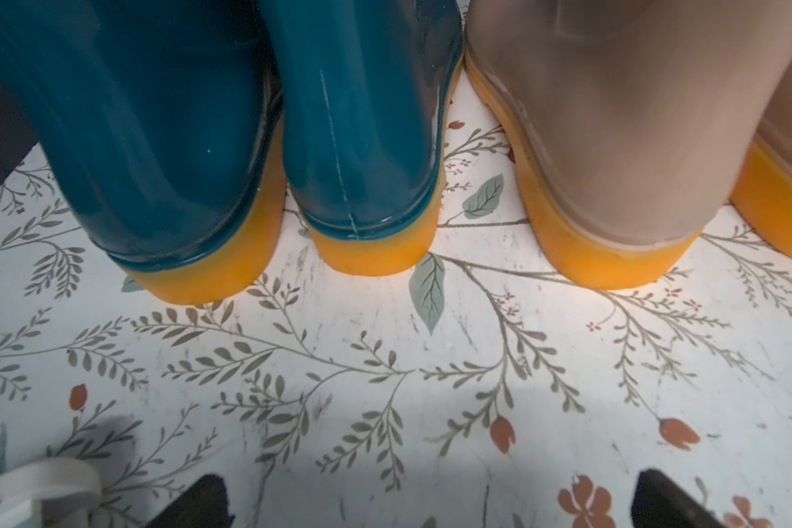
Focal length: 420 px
### Figure out the distance from the fingertips to the blue boot at (359,12). Answer in cm. Digits only.
10.4

### Figure out the distance from the fingertips to the back-corner beige boot at (643,19). Answer in cm. Digits only.
11.7

